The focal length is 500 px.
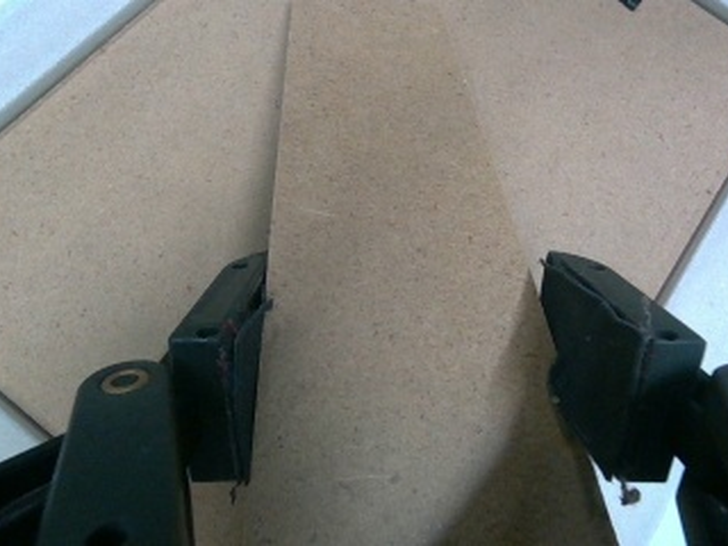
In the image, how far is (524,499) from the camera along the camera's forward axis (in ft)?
0.24

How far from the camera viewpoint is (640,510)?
0.11 metres

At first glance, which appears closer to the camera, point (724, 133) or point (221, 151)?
point (221, 151)

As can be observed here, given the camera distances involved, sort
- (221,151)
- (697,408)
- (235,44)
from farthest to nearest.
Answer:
(235,44)
(221,151)
(697,408)

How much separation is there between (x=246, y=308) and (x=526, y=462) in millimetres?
49

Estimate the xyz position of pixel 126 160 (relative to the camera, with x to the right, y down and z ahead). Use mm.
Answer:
(-66, -31, 136)

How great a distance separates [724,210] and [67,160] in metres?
0.20

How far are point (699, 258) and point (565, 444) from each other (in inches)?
4.08

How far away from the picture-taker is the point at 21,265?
0.418 feet

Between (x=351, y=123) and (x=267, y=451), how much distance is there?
0.07 meters

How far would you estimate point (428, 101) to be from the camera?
0.11m

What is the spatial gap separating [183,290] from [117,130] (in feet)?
0.19

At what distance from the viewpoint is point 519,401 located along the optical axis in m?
0.08

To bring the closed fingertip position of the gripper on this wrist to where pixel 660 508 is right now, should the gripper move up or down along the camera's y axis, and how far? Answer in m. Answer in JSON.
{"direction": "down", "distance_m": 0.044}

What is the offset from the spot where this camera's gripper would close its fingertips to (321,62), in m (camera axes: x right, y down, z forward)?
(-0.020, -0.059, 0.007)

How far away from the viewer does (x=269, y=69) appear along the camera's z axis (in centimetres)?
15.0

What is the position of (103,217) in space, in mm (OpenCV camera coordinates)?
(-68, -14, 128)

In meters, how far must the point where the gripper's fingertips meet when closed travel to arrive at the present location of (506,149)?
0.08

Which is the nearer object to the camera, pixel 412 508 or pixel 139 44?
pixel 412 508

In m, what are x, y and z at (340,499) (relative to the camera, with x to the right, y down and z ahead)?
(-0.003, 0.033, 0.071)

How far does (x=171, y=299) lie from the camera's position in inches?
4.73

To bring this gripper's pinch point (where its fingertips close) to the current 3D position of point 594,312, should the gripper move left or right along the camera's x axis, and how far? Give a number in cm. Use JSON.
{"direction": "right", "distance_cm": 2.4}

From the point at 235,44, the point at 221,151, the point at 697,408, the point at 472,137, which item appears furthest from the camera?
the point at 235,44

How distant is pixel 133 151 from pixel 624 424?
13.5 cm

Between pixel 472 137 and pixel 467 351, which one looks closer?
pixel 467 351

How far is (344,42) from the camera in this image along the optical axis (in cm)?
12.9

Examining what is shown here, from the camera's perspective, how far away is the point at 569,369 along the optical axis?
0.08m
